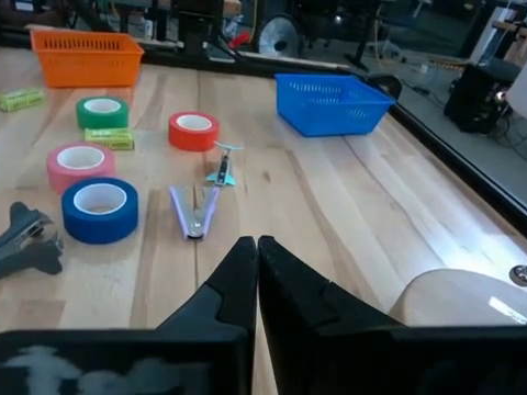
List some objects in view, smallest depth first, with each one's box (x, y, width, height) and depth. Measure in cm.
blue tape roll: [61, 178, 77, 67], 29.2 cm
purple stapler: [169, 187, 51, 52], 30.8 cm
pink tape roll: [46, 143, 69, 52], 33.8 cm
small green box: [85, 128, 49, 22], 40.0 cm
red tape roll: [168, 112, 52, 39], 41.7 cm
green tape roll: [76, 97, 52, 32], 42.3 cm
blue plastic basket: [276, 75, 118, 62], 48.2 cm
orange plastic basket: [31, 30, 113, 58], 50.2 cm
black speaker: [444, 58, 76, 76], 299.4 cm
fan: [258, 14, 45, 44], 332.1 cm

